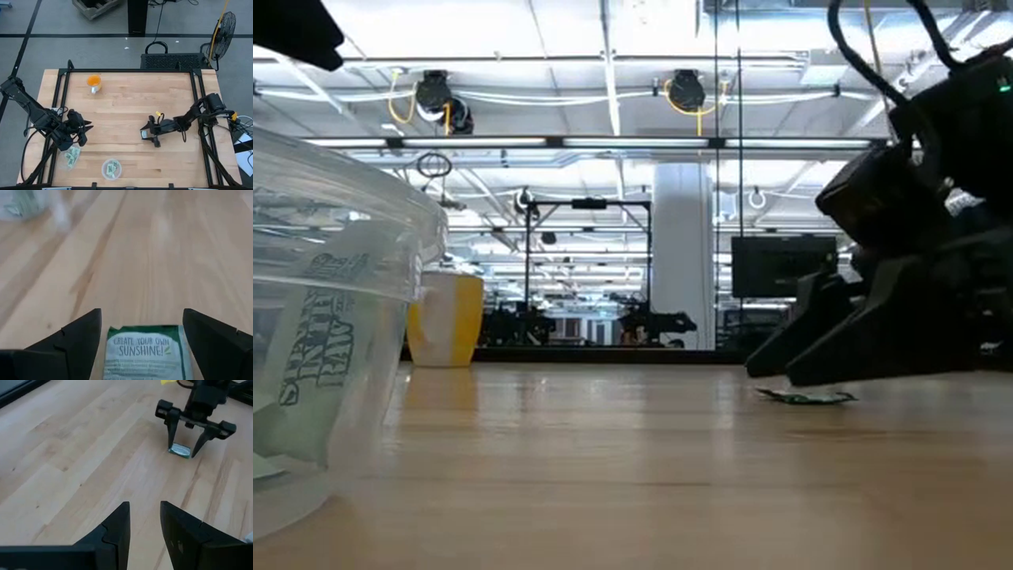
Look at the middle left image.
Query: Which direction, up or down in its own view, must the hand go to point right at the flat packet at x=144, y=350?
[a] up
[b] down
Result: [b]
